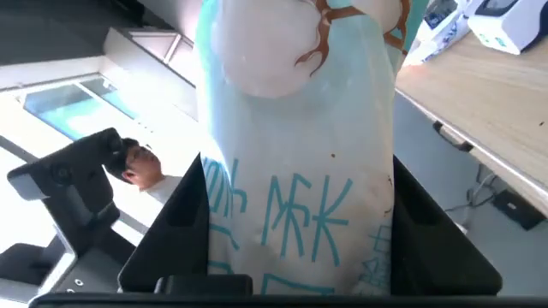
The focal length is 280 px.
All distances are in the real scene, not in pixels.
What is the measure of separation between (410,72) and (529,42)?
254mm

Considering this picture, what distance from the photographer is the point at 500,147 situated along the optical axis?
10.91 inches

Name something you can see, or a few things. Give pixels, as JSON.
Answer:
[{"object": "pack", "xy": [295, 171]}]

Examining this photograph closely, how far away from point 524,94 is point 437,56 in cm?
24.0

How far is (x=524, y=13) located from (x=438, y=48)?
182 mm

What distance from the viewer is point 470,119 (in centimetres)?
33.4

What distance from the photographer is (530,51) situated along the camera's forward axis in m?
0.312

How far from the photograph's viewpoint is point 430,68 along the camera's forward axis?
495 mm

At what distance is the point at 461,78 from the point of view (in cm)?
39.5

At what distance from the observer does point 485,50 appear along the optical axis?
381 millimetres

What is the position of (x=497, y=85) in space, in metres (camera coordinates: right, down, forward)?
(0.260, -0.083, 0.326)

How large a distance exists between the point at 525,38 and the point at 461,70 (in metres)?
0.088

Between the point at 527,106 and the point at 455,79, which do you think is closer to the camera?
the point at 527,106

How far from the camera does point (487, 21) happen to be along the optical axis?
334mm

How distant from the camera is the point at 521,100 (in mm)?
286

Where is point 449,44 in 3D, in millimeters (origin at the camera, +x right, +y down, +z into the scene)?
(302, -196, 483)
